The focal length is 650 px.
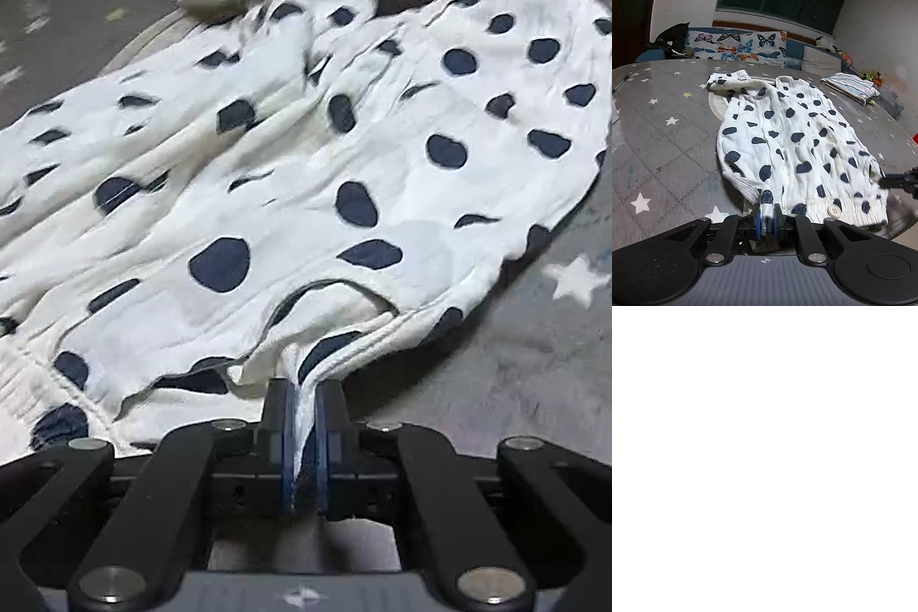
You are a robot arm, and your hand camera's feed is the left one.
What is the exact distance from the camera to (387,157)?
9.92 inches

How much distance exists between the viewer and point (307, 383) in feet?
0.518

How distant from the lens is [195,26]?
0.392m

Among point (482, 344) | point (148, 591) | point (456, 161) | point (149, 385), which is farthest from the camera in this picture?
point (456, 161)

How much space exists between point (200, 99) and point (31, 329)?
0.418 feet

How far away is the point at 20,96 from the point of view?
1.164 ft

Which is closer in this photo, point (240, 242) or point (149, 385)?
point (149, 385)

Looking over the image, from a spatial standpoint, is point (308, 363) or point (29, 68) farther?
point (29, 68)

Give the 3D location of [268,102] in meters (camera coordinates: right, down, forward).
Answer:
(-0.016, -0.086, 0.266)

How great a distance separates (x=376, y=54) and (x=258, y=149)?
0.095 meters

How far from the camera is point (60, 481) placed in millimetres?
79

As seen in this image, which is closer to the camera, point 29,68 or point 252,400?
point 252,400

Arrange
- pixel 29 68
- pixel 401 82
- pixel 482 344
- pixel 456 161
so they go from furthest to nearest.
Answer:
pixel 29 68 > pixel 401 82 > pixel 456 161 > pixel 482 344

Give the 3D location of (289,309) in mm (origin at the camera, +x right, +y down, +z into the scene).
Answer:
(-5, 1, 182)

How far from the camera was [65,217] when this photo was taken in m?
0.233

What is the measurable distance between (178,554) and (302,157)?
0.213 meters

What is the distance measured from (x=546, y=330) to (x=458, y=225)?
0.166ft

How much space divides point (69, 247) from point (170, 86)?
116mm

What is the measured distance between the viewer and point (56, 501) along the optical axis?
0.073 metres

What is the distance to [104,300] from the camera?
20.3 cm

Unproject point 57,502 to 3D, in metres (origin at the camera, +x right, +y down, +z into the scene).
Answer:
(-0.030, 0.025, 0.073)

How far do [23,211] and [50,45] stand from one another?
0.244m

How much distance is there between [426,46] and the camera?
31.2 centimetres
